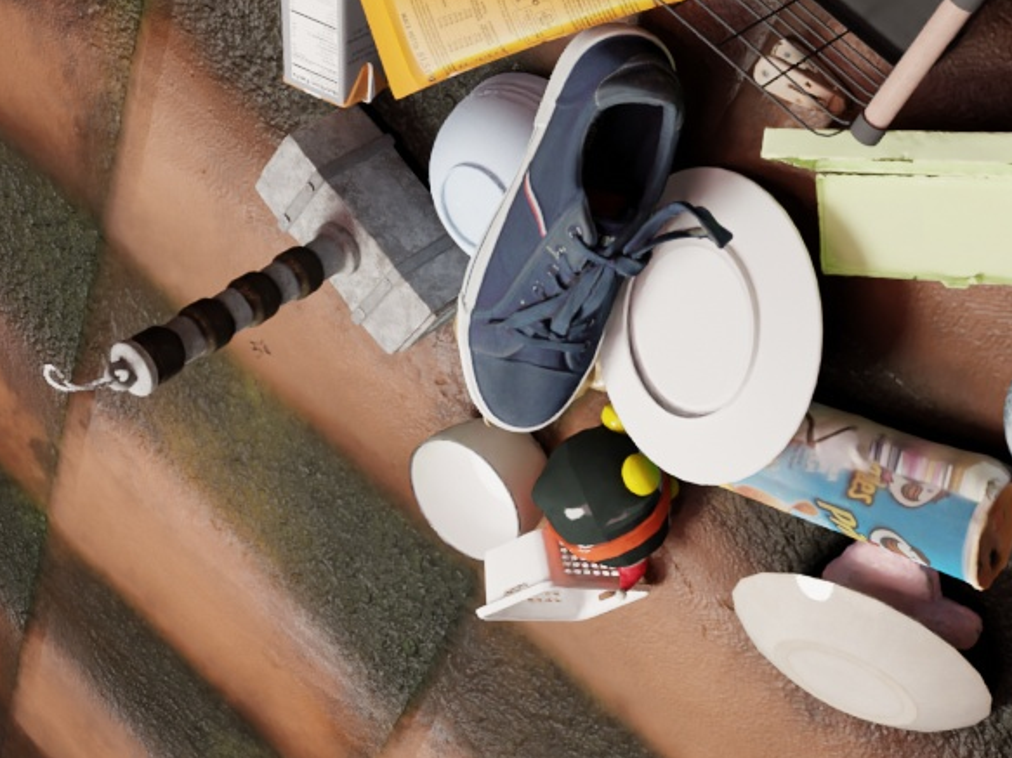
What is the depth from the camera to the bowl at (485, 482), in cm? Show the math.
Edge pixels: (477, 419), (478, 560)
True size across the line of sight: about 11.3 cm
Apparent size = sqrt((478 - 477)^2 + (560 - 419)^2) = 141 px
Focal length: about 1590 px
Depth = focal length * true size / apparent size = 1590 * 11.3 / 141 = 127.4 cm
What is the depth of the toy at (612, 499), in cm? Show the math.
Edge pixels: (604, 408), (604, 577)
True size across the line of sight: about 12.6 cm
Apparent size = 577 - 408 = 169 px
Depth = focal length * true size / apparent size = 1590 * 12.6 / 169 = 118.5 cm
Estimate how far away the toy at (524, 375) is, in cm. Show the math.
Edge pixels: (456, 339), (602, 339)
True size across the line of sight: about 10.6 cm
Apparent size = 602 - 456 = 146 px
Depth = focal length * true size / apparent size = 1590 * 10.6 / 146 = 115.4 cm
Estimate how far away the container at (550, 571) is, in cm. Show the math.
Edge pixels: (484, 574), (645, 574)
True size across the line of sight: about 12.5 cm
Apparent size = 645 - 484 = 161 px
Depth = focal length * true size / apparent size = 1590 * 12.5 / 161 = 123.4 cm
